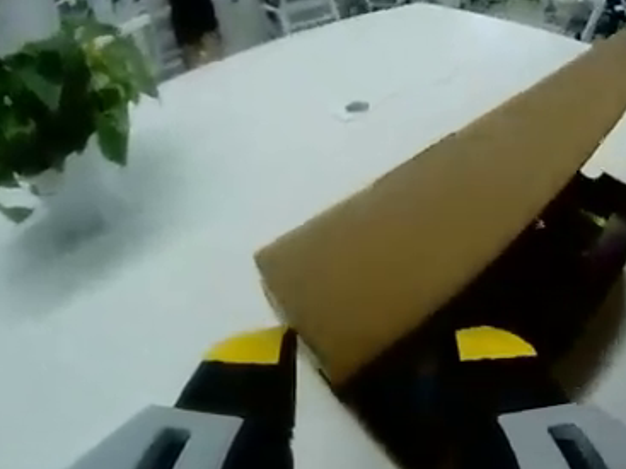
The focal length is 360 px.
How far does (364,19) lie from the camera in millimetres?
1024

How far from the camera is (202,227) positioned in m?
0.452

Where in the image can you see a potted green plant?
(43, 111)

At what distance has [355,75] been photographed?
0.692 m

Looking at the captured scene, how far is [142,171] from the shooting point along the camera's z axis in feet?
1.923

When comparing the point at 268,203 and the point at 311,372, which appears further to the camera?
the point at 268,203

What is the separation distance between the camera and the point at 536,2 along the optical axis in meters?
3.406

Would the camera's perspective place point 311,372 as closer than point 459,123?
Yes

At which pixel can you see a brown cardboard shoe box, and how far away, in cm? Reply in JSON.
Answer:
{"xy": [601, 321], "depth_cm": 24.3}

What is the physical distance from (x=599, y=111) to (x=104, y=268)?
1.750 ft

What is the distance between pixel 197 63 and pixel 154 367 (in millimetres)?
2727

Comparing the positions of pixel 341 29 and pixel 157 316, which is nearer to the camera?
pixel 157 316

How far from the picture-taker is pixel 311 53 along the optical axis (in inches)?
33.19

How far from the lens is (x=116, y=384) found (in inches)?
12.22

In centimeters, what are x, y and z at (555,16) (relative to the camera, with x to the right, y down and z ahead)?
(177.4, -157.3, 185.3)

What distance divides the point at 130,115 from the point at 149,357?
698 mm

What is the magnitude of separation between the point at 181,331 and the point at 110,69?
39.0cm

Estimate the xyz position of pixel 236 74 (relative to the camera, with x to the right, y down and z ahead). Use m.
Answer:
(-0.207, -0.395, 0.837)

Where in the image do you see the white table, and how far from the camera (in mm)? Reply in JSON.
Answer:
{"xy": [137, 254], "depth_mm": 439}

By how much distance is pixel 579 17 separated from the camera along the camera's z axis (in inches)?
65.98
